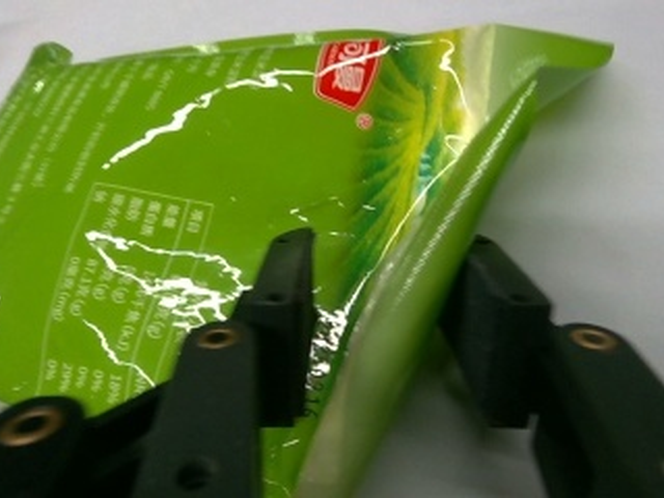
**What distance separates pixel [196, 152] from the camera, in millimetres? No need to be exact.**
137 millimeters.

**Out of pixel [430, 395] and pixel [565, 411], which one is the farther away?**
Pixel [430, 395].

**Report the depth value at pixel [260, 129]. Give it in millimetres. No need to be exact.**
136 millimeters.

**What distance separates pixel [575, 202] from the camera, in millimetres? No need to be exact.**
131 millimeters.

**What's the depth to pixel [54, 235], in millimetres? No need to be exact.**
131 millimeters.

